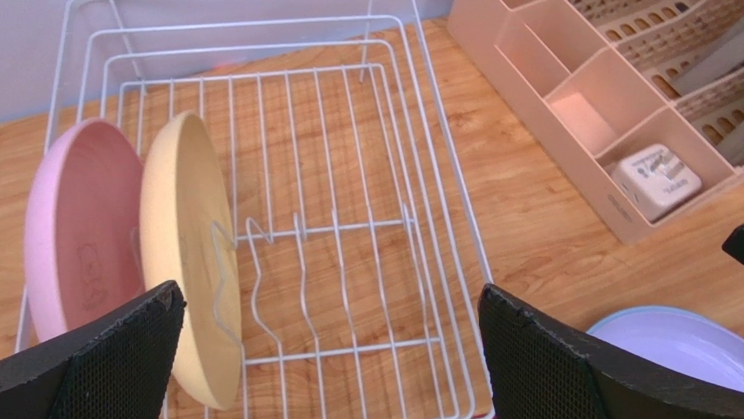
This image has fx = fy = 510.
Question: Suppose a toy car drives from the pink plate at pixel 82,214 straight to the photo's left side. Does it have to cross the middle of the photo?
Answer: No

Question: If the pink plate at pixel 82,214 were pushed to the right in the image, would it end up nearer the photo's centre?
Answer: Yes

